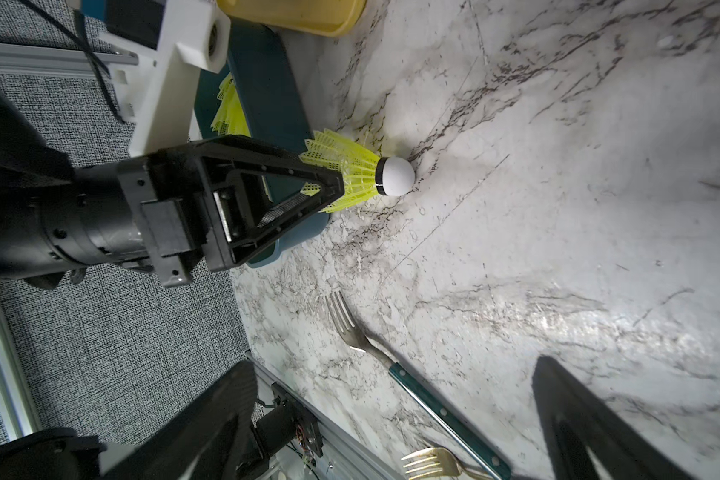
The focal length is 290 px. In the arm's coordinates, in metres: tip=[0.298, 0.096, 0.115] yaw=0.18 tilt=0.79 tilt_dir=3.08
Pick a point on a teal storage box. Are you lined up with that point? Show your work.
Teal storage box: at (268, 102)
Going straight down, the gripper lands at: (523, 269)
Error right in the picture ≈ -0.234 m
Error up in the picture ≈ 0.095 m
Picture right, in the arm's axes = (cos(yaw), sin(yaw)) = (cos(0.18), sin(0.18)) = (0.984, 0.179)
Picture up, in the arm's axes = (-sin(yaw), cos(yaw)) = (-0.179, 0.984)
Move = error right × picture right + error up × picture up = -0.234 × (0.984, 0.179) + 0.095 × (-0.179, 0.984) = (-0.247, 0.052) m
Goal = tip + move = (0.298, 0.096) + (-0.247, 0.052) = (0.051, 0.148) m
Distance to move = √((-0.247)² + 0.052²) = 0.252 m
Lined up (within 0.02 m)? 0.252 ≥ 0.02, so no
